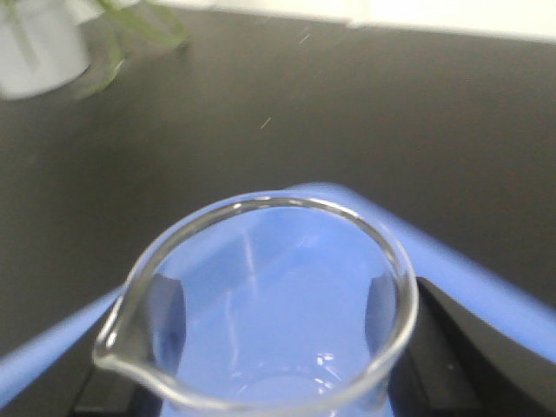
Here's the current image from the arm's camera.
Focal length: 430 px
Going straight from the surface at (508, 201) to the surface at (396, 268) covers 24.3 centimeters.
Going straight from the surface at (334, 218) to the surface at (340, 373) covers 15.1 centimeters.
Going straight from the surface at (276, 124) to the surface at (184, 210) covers 15.0 centimeters.
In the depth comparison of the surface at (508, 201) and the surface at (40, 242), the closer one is the surface at (508, 201).
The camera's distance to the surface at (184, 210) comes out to 35.9 centimeters.
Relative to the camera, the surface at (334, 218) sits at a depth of 11.5 centimeters.
